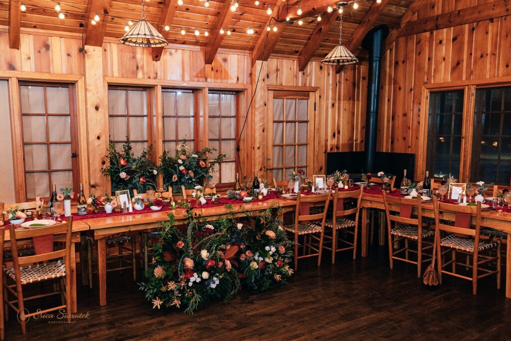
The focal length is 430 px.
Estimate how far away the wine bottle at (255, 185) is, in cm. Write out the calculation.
Opposite edges: (256, 172), (255, 195)
Physical size ≈ 29.6 cm
Apparent size = √((256 − 255)² + (195 − 172)²) = 23 px
Distance from the camera = focal length × physical size / apparent size = 430 × 29.6 / 23 = 553.4 cm
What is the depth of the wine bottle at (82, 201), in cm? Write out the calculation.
Opposite edges: (81, 183), (82, 215)
Physical size ≈ 32.2 cm
Apparent size = √((82 − 81)² + (215 − 183)²) = 32 px
Distance from the camera = focal length × physical size / apparent size = 430 × 32.2 / 32 = 432.7 cm
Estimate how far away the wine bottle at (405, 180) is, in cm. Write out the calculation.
Opposite edges: (406, 168), (403, 195)
Physical size ≈ 34.0 cm
Apparent size = √((406 − 403)² + (195 − 168)²) = 27 px
Distance from the camera = focal length × physical size / apparent size = 430 × 34.0 / 27 = 541.5 cm
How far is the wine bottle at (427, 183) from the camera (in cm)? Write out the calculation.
Opposite edges: (426, 170), (426, 196)
Physical size ≈ 32.9 cm
Apparent size = 196 − 170 = 26 px
Distance from the camera = focal length × physical size / apparent size = 430 × 32.9 / 26 = 544.1 cm
